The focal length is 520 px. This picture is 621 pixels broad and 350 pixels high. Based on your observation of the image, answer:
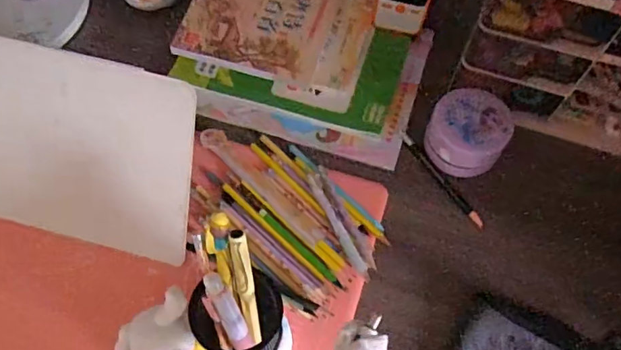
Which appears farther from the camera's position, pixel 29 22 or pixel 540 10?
pixel 29 22

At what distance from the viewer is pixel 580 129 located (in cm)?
61.5

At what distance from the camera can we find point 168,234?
19.73 inches

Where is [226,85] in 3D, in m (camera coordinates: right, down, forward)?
(-0.101, -0.105, 0.628)

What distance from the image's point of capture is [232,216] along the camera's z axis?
538mm

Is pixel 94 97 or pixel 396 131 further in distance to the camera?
pixel 396 131

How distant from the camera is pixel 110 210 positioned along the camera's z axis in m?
0.516

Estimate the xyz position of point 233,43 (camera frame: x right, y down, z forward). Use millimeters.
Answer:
(-91, -152, 619)

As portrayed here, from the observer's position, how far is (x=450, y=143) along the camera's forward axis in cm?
55.7

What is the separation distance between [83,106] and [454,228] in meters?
0.389

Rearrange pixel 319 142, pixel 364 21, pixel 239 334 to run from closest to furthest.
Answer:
pixel 239 334
pixel 319 142
pixel 364 21

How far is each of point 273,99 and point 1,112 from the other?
283mm

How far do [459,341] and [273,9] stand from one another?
0.426 meters

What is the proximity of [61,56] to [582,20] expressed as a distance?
0.472m

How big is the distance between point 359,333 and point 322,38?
0.404 metres

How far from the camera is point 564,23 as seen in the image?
0.503 m

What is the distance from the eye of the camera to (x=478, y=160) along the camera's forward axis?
0.549 metres

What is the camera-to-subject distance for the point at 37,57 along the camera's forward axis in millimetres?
475

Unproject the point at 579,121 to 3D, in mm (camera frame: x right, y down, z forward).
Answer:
(304, -59, 612)

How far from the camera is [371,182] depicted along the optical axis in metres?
0.584

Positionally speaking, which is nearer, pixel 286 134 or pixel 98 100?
pixel 98 100

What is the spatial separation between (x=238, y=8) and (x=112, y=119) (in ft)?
0.759

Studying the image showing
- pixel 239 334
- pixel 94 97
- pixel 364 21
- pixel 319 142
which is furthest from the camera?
pixel 364 21
